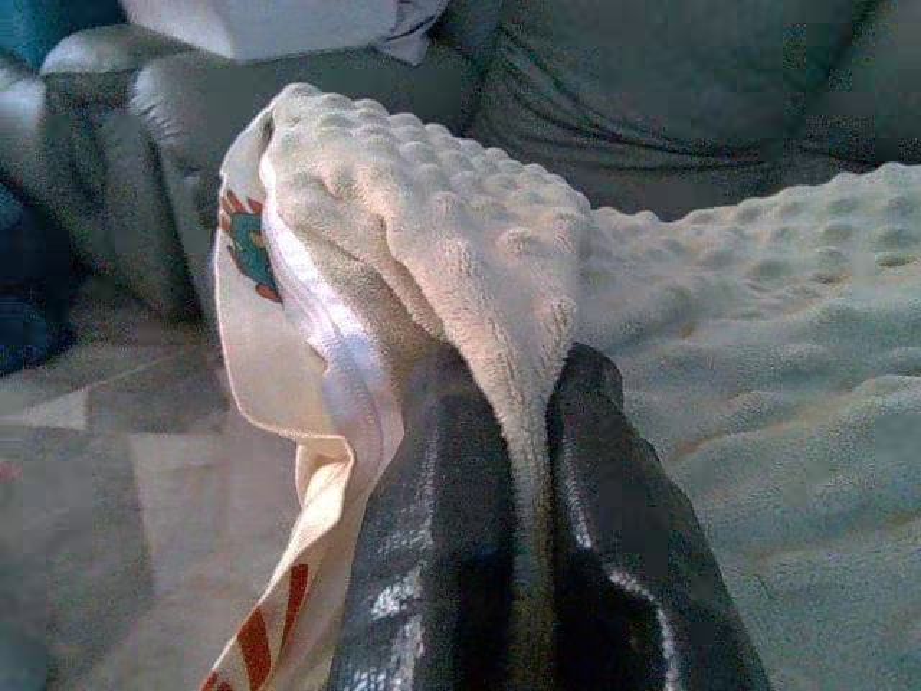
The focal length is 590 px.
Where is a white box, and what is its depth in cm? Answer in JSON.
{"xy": [241, 29], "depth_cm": 78.3}
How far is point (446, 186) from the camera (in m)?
0.13
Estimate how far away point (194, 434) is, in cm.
103.5
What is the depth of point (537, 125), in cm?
96.9
